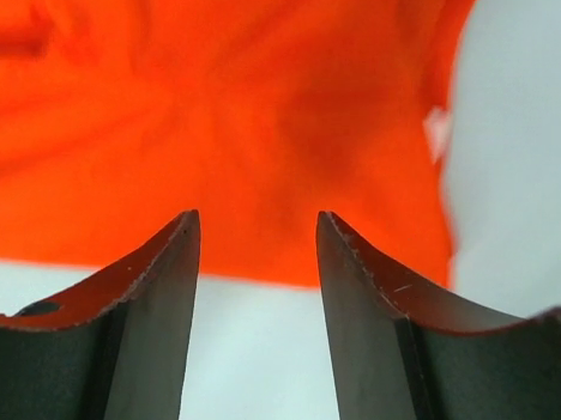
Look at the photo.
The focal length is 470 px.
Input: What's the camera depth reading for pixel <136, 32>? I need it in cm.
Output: about 22.5 cm
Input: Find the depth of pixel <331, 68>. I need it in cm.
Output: about 23.7 cm
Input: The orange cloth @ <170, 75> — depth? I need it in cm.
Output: about 23.8 cm
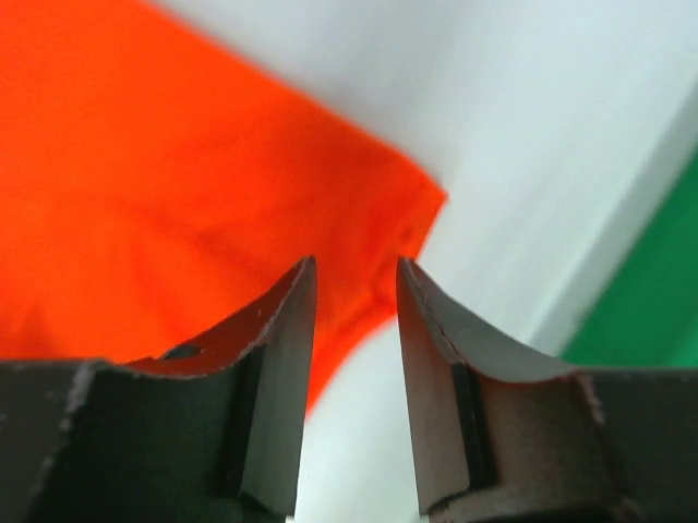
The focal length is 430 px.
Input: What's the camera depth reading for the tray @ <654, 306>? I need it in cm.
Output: about 21.1 cm
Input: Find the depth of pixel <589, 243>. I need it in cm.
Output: about 23.6 cm
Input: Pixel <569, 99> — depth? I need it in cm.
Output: about 21.5 cm
